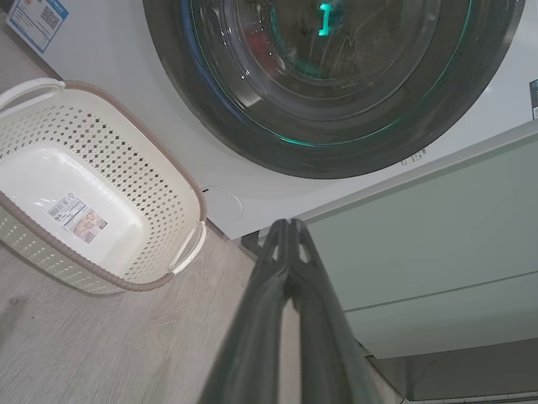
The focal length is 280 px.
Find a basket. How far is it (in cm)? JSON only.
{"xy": [77, 188], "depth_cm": 47.1}
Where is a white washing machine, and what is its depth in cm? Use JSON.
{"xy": [304, 97], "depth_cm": 46.7}
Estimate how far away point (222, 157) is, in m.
0.55
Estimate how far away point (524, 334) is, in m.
0.86
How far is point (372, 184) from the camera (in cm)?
53.8
